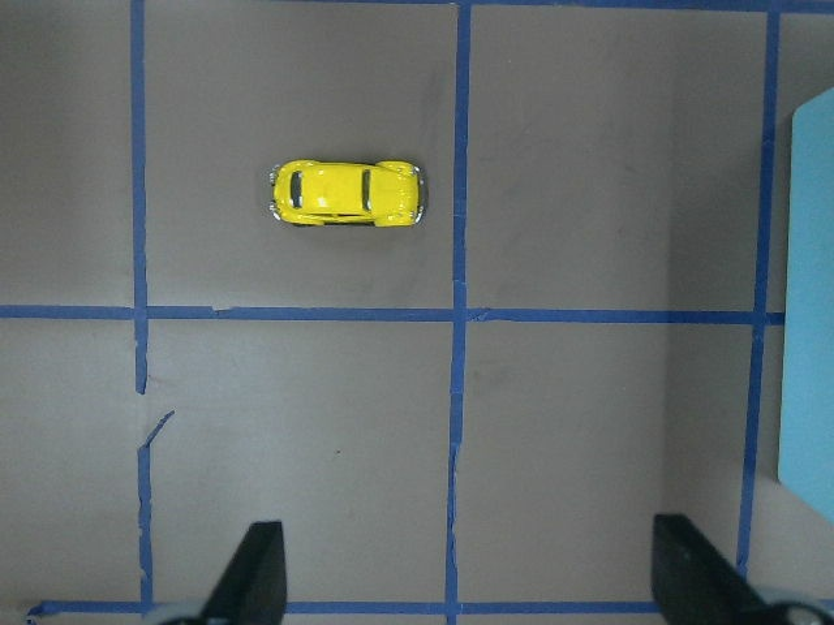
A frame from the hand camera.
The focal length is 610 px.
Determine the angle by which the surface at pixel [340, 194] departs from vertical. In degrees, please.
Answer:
85
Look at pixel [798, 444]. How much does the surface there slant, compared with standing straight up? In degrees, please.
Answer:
5
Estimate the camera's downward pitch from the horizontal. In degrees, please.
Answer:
85
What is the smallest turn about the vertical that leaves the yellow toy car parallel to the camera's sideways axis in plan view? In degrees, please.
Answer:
0
